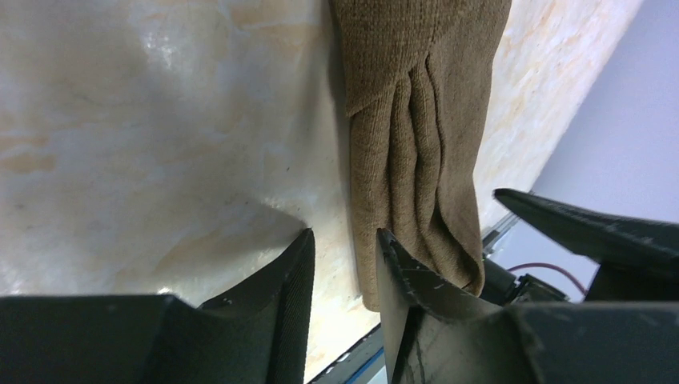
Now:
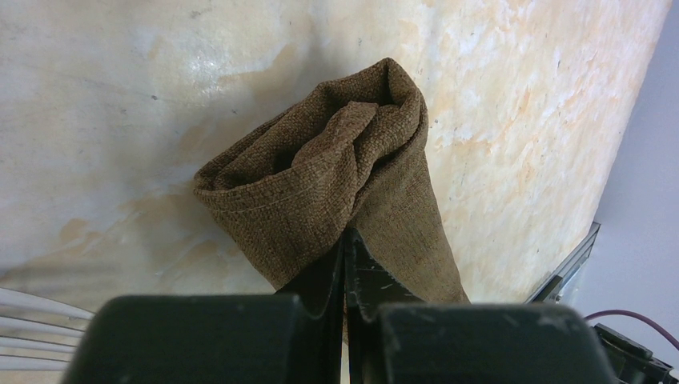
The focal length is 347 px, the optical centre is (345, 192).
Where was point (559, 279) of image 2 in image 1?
[497, 233]
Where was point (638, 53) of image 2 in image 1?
[619, 23]
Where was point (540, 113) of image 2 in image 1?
[550, 37]
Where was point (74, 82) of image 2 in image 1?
out of view
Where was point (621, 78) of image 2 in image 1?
[602, 42]
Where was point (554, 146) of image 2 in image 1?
[543, 87]
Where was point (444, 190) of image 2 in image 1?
hidden
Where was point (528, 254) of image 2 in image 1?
[487, 198]
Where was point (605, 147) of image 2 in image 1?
[566, 113]
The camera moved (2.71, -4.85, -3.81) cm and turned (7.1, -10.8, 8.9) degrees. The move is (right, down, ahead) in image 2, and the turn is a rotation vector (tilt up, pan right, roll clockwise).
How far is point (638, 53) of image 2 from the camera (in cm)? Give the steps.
Same point in image 1: (619, 23)
Lens distortion: small
Corrected for the turn = (619, 23) rotated by (-7.1, 10.8, -8.9) degrees = (689, 0)
Parallax in y = 0 - 53 = -53 px
Pixels from centre = 0 - 192 = -192 px
Depth = (focal length × move down - pixels from centre × move ahead) / parallax = (347 × (-4.85) - (-192) × (-3.81)) / (-53) = (-1682.95 - 731.52) / (-53) = -2414.47 / (-53) = 45.6 cm
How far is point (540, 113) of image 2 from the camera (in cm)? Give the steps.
Same point in image 1: (550, 37)
Lens distortion: small
Corrected for the turn = (550, 37) rotated by (-7.1, 10.8, -8.9) degrees = (608, 33)
Parallax in y = 33 - 113 = -80 px
Pixels from centre = 33 - 192 = -159 px
Depth = (focal length × move down - pixels from centre × move ahead) / parallax = (347 × (-4.85) - (-159) × (-3.81)) / (-80) = (-1682.95 - 605.79) / (-80) = -2288.74 / (-80) = 28.6 cm
